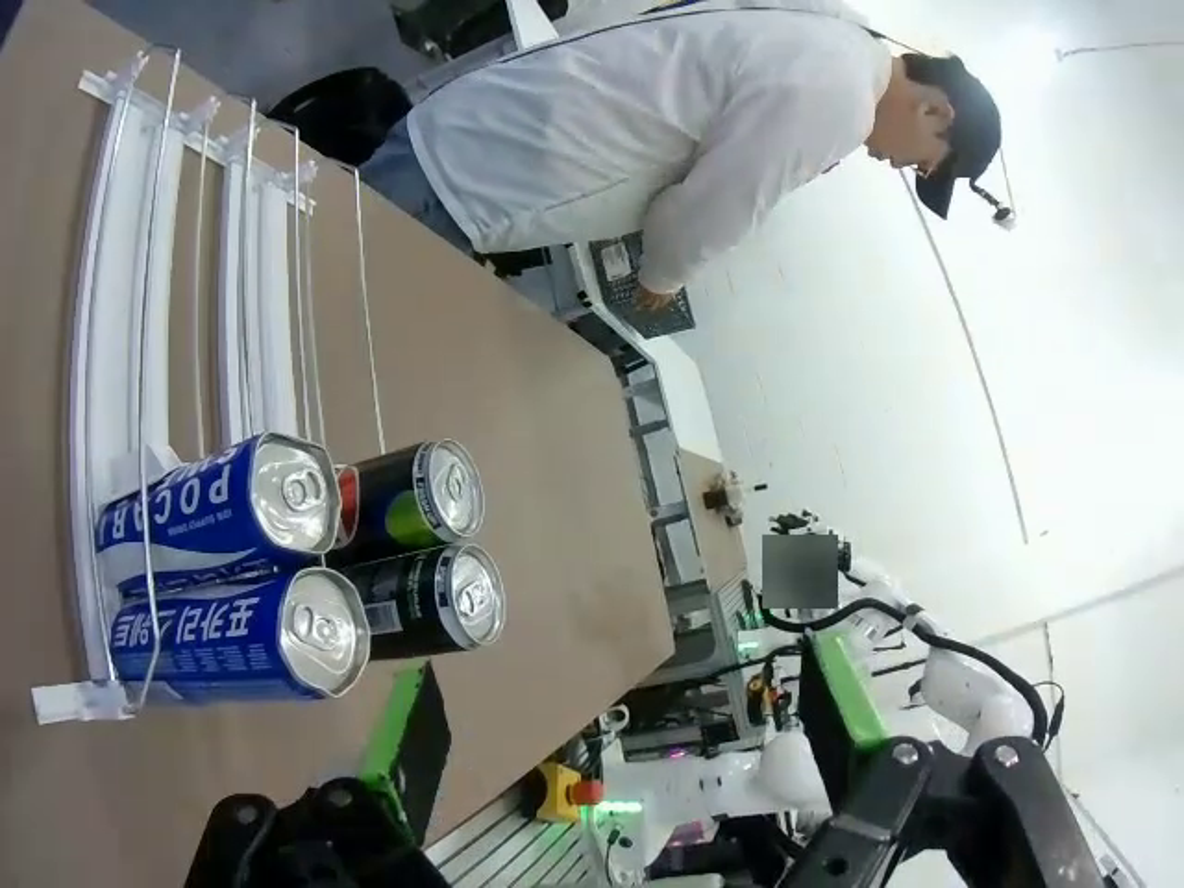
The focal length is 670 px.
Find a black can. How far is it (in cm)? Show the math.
Position in the image: (433, 602)
Opposite edges: (419, 554), (440, 652)
Size in pixels = √((440 − 419)² + (652 − 554)²) = 100 px
Real size ≈ 5.2 cm
Depth = focal length × real size / size in pixels = 670 × 5.2 / 100 = 34.8 cm
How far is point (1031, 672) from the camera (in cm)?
386.3
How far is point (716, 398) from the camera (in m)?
5.026
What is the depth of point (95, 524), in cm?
26.7
